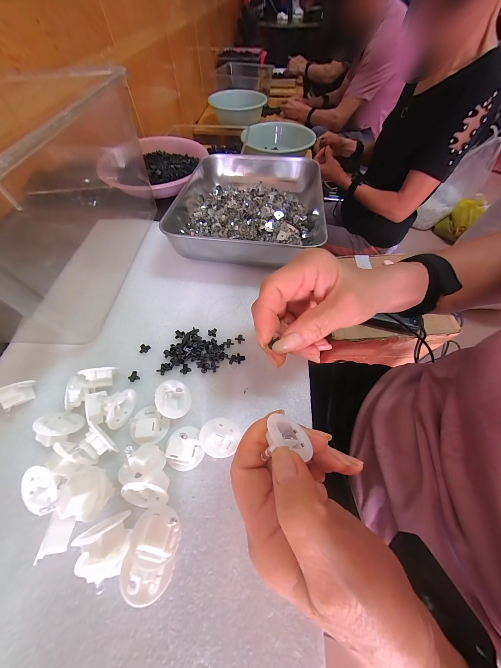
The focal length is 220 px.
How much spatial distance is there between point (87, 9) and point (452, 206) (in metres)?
2.042

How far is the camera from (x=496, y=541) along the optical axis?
0.164m

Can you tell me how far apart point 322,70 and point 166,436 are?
248.7 centimetres

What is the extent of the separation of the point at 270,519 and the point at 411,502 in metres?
0.199

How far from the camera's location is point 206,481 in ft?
0.577

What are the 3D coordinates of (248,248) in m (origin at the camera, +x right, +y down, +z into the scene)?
(-0.002, -0.097, 0.252)

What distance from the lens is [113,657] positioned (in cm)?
13.2

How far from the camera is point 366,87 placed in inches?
42.28

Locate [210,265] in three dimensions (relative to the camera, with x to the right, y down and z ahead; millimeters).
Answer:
(-53, -91, 293)

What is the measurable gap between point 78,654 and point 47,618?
2.8 cm

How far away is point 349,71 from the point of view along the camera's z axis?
54.15 inches

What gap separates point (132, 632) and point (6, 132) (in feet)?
2.271

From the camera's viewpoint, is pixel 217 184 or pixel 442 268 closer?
pixel 442 268

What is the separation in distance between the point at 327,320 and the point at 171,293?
196 millimetres

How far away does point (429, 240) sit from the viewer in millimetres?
1592

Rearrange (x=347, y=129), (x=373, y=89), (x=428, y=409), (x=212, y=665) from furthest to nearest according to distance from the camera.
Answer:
(x=347, y=129) → (x=373, y=89) → (x=428, y=409) → (x=212, y=665)

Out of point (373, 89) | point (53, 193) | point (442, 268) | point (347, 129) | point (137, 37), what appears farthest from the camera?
point (347, 129)

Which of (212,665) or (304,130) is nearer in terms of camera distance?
(212,665)

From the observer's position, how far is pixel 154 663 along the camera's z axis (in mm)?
130

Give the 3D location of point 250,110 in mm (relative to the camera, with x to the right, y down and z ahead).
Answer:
(1, -1195, 1177)

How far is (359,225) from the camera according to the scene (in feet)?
2.718

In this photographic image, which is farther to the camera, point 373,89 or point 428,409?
point 373,89

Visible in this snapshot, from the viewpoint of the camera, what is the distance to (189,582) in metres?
0.147
